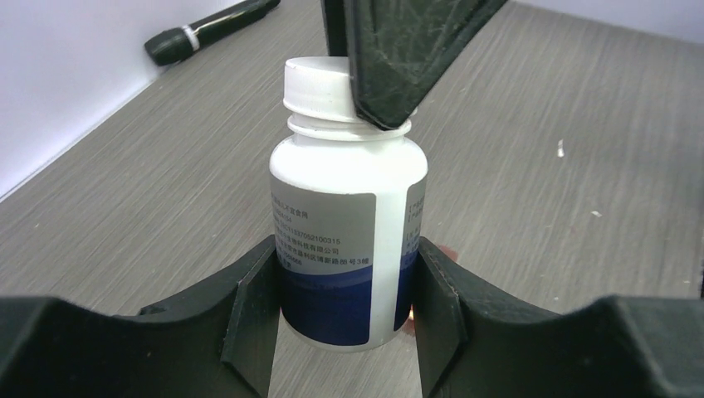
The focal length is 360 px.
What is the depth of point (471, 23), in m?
0.08
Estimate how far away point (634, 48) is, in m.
0.51
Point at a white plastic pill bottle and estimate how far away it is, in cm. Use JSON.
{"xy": [348, 167], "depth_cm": 9.3}
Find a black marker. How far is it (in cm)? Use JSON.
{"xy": [174, 45], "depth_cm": 53.4}
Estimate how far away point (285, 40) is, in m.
0.57
